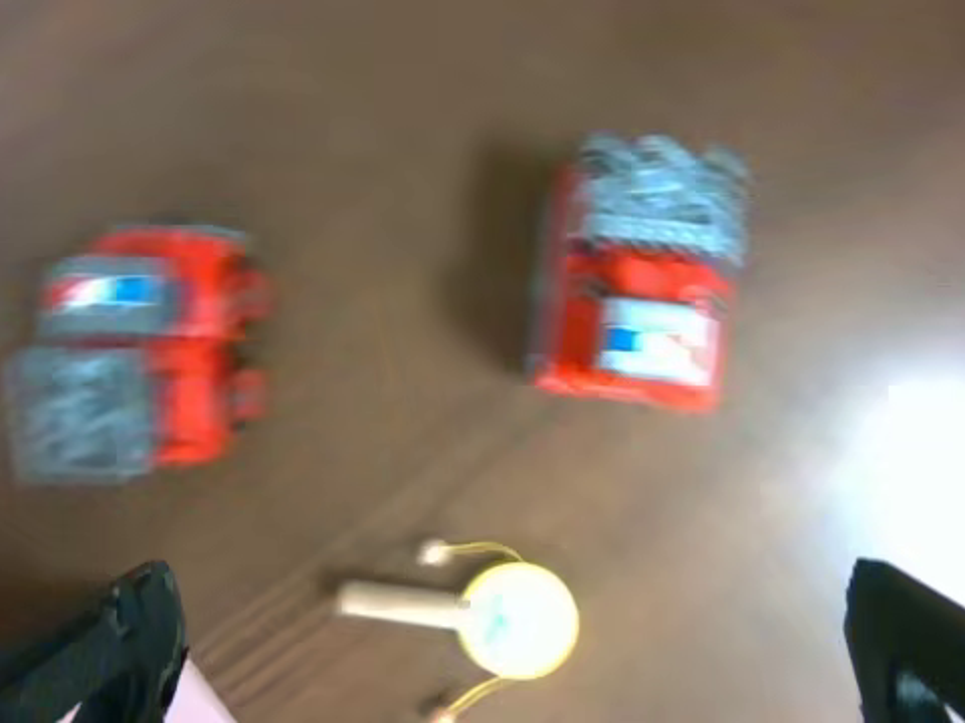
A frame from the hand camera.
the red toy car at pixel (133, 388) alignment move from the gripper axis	left 0.128 meters and down 0.032 meters
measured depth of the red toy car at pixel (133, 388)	0.227 meters
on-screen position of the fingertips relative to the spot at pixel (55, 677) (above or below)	above
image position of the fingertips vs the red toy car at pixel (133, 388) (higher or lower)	lower
